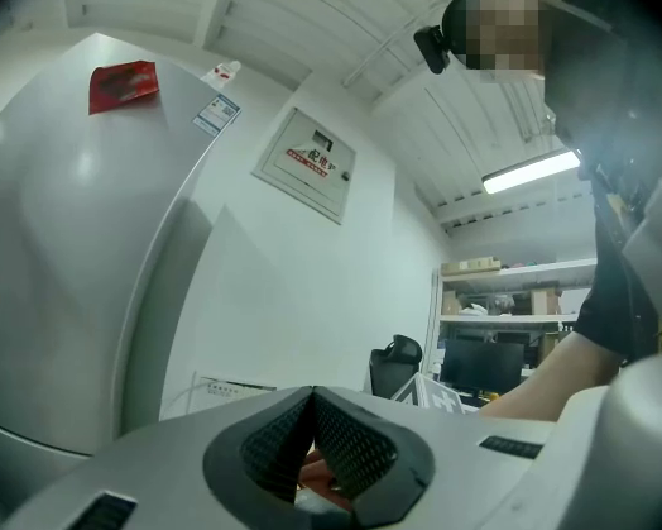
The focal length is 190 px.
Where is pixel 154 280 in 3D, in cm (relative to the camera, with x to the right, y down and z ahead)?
(-71.3, 4.3, 59.4)

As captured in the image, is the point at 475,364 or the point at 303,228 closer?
the point at 303,228

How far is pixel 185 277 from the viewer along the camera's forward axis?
67.5 cm

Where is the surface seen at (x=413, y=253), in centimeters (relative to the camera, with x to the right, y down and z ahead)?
(81.1, -12.1, 181.9)

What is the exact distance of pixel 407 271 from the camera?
1.692m

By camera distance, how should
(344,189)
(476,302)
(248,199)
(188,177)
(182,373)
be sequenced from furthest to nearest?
(476,302) → (344,189) → (248,199) → (182,373) → (188,177)

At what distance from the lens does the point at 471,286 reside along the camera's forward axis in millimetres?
1868

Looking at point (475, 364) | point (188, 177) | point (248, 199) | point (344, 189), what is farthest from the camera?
point (475, 364)

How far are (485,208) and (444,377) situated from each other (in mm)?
1920

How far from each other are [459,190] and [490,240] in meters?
0.804

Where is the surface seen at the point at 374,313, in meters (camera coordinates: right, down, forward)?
(0.242, 0.260, 1.015)

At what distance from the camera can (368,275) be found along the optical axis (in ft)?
3.377

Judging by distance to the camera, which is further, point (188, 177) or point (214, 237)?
point (214, 237)

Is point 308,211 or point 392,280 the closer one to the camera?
point 308,211

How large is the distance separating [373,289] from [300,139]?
0.879 m

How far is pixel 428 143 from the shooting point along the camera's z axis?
5.418 ft

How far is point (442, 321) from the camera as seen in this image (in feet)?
5.891

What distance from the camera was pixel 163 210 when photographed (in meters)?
0.272

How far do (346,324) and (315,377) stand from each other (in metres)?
0.289

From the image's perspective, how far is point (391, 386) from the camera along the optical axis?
96.2 cm

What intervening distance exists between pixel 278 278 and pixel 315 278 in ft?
0.555

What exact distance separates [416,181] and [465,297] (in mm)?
1417

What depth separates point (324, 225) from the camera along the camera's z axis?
90.0cm
